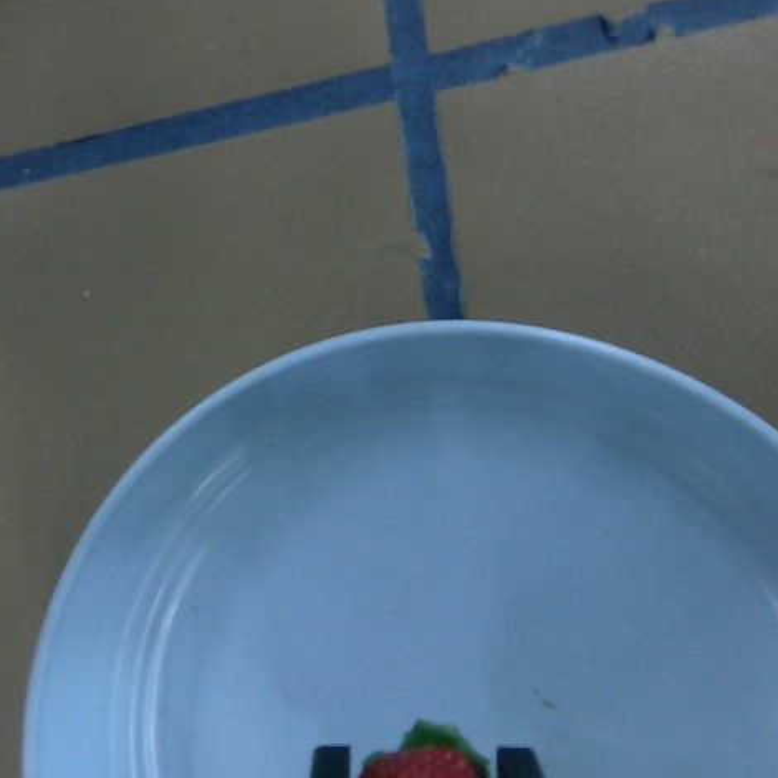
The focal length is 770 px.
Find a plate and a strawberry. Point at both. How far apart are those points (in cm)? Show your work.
Plate: at (513, 533), depth ≈ 17.8 cm
Strawberry: at (436, 752), depth ≈ 14.7 cm
Offset across the image ≈ 4.2 cm
Depth offset = 17.8 - 14.7 = 3.1 cm
Straight-line distance = sqrt(offset across the image^2 + depth offset^2) = sqrt(4.2^2 + 3.1^2) = 5.2 cm
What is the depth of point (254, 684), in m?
0.190
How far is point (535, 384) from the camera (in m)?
0.168
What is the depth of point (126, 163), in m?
0.210
